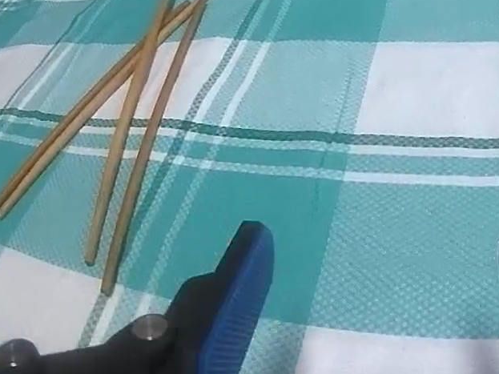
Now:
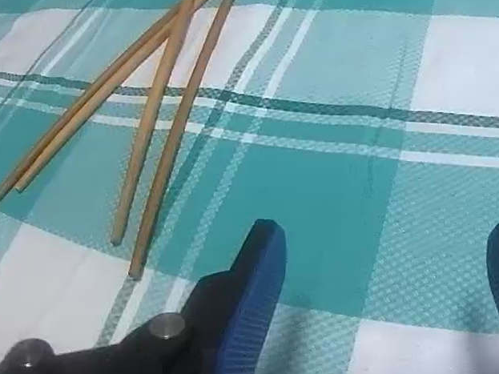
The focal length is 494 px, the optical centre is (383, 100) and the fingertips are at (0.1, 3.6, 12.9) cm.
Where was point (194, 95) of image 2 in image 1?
[157, 126]
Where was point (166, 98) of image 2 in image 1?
[132, 129]
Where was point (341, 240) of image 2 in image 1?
[290, 256]
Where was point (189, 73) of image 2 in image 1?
[153, 104]
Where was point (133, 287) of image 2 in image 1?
[105, 302]
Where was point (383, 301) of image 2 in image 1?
[327, 310]
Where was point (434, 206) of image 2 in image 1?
[375, 223]
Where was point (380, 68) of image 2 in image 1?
[327, 95]
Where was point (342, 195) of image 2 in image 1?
[290, 215]
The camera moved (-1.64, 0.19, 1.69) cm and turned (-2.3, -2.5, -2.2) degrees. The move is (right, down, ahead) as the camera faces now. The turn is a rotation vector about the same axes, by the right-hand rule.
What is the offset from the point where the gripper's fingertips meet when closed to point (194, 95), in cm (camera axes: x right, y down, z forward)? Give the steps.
Match in image 1: (157, 126)
Lens distortion: too large to triangulate
Estimated depth ≈ 23.8 cm
Right of the camera ≈ -9.6 cm
Down from the camera ≈ -0.2 cm
From the fingertips = (right, down, depth) - fingertips = (-9.6, -0.2, 23.8) - (0.1, 3.6, 12.9) = (-9.7, -3.8, 10.9) cm
Would the fingertips close on that exact spot? no
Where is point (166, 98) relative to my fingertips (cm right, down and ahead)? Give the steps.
Match in image 1: (132, 129)
Lens distortion: too large to triangulate
Estimated depth ≈ 24.1 cm
Right of the camera ≈ -11.4 cm
Down from the camera ≈ -0.1 cm
From the fingertips = (right, down, depth) - fingertips = (-11.4, -0.1, 24.1) - (0.1, 3.6, 12.9) = (-11.5, -3.7, 11.2) cm
Would the fingertips close on that exact spot? no
